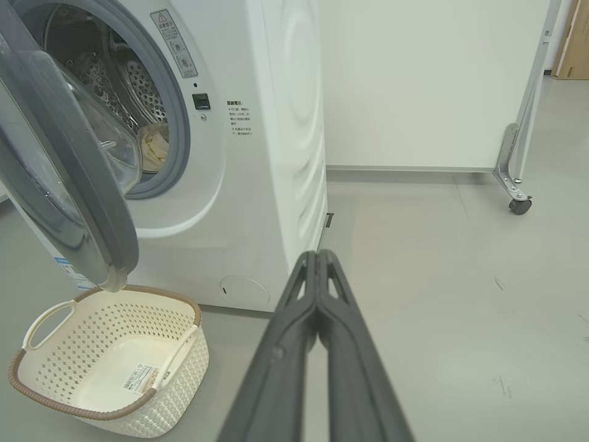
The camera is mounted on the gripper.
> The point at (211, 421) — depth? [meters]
0.535 m
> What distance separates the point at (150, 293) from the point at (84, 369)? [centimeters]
21.0 cm
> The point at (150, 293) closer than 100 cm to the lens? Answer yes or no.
Yes
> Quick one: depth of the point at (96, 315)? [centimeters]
65.3 cm
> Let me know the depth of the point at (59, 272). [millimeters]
938 mm
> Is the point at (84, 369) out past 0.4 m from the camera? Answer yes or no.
Yes
